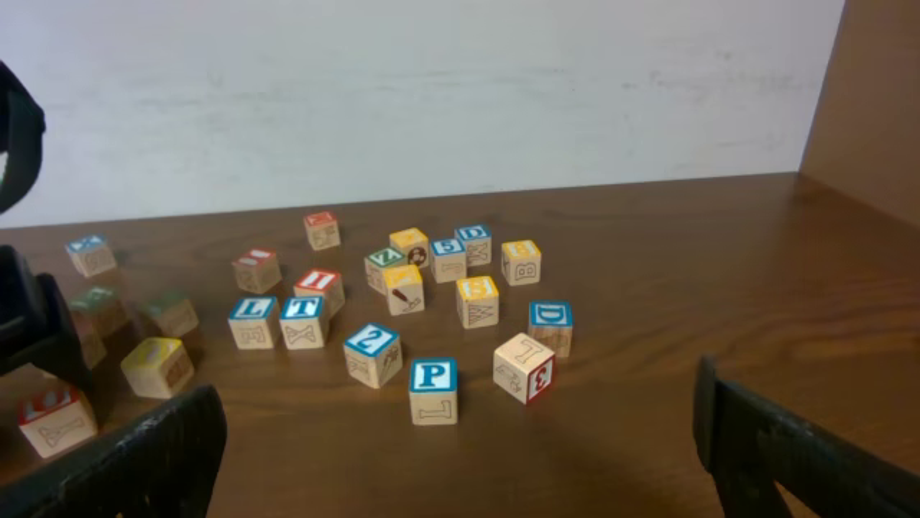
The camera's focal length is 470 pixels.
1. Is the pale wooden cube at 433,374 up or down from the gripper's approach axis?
Down.
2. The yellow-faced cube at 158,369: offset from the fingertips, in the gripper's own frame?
20.2 cm to the left, 12.8 cm down and 18.0 cm forward.
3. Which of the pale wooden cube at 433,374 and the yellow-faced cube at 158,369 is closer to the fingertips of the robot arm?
The pale wooden cube.
